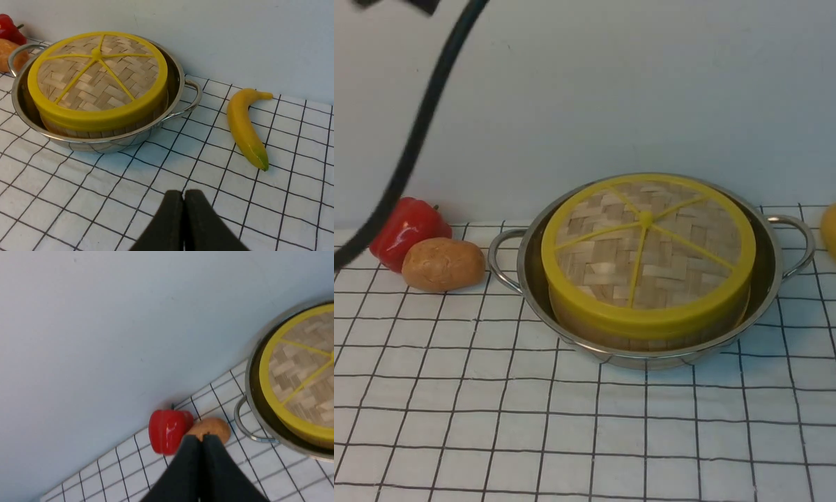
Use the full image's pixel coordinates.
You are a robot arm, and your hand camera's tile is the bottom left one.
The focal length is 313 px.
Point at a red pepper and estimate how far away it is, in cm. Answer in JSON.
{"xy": [167, 430], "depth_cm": 54.5}
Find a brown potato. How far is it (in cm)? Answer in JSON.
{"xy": [214, 427], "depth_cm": 51.5}
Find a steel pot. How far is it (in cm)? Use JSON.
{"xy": [252, 391], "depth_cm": 50.7}
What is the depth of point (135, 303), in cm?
39.5
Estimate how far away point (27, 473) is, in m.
0.62
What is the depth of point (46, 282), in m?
0.33
